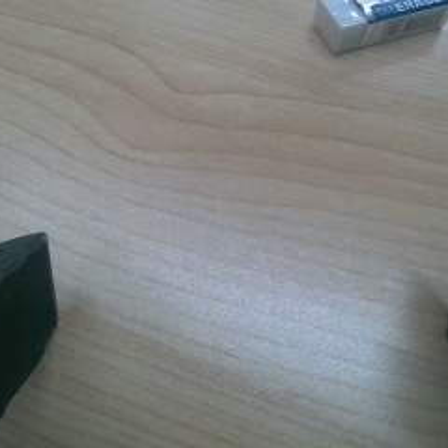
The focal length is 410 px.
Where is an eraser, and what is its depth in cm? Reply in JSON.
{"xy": [355, 23], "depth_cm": 12.8}
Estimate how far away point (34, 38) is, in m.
0.141
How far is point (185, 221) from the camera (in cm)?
10.8
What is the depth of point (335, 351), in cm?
9.3
